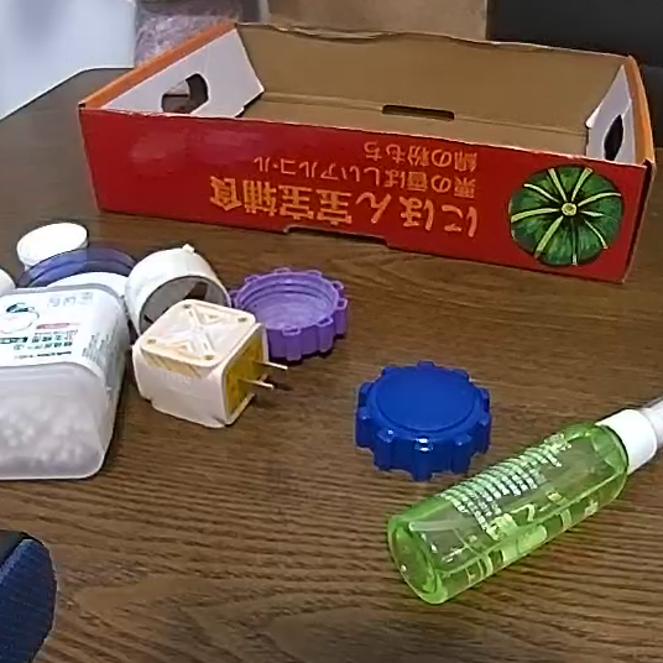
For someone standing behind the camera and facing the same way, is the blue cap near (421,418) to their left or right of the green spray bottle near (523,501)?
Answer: left
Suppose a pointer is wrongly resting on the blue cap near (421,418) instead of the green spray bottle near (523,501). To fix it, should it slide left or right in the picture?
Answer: right
